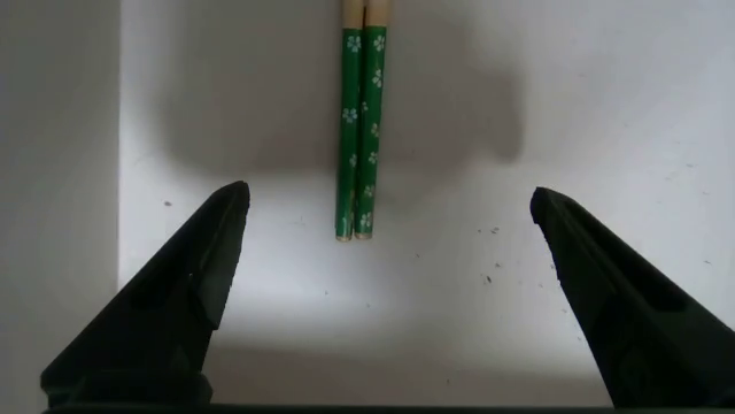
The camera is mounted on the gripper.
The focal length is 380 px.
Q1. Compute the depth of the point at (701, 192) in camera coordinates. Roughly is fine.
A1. 17 centimetres.

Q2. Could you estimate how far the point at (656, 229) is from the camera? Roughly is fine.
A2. 17 centimetres.

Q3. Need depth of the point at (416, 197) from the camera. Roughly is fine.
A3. 15 centimetres.

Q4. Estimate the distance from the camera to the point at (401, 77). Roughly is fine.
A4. 13 centimetres.

